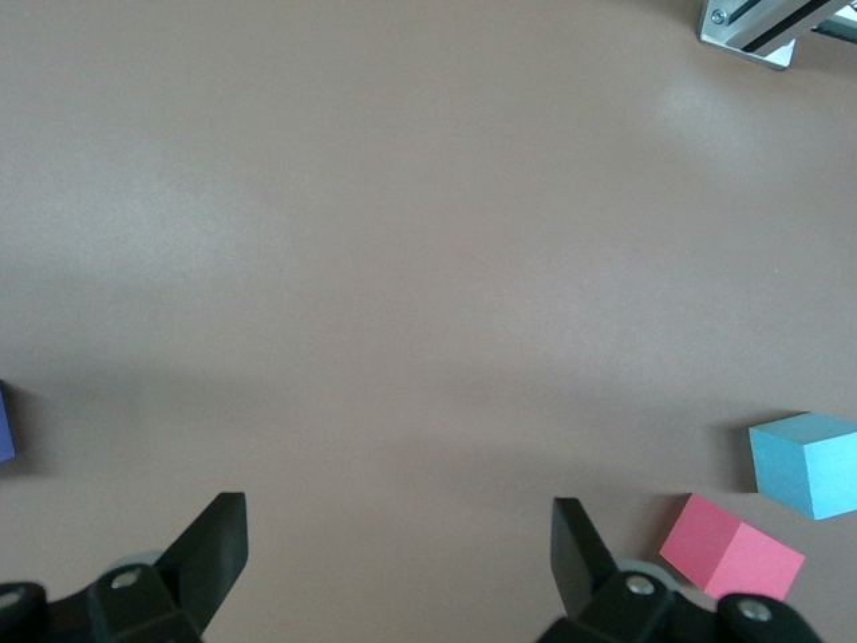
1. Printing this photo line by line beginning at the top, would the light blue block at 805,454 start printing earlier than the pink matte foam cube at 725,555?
yes
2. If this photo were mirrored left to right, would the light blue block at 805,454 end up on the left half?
yes
